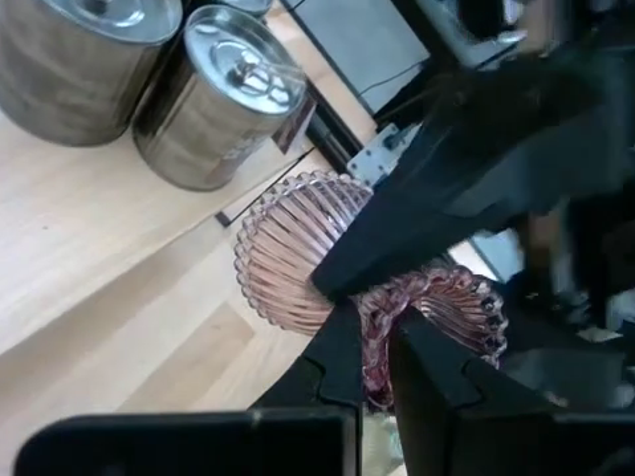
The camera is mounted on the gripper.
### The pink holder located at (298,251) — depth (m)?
0.125 m

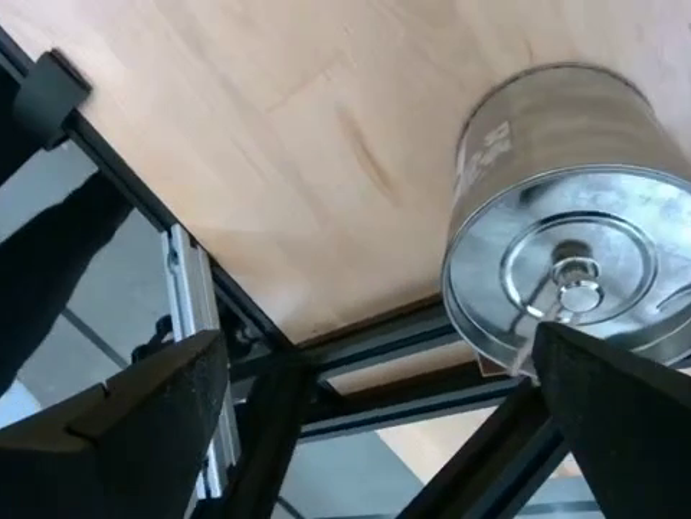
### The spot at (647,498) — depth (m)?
0.073 m

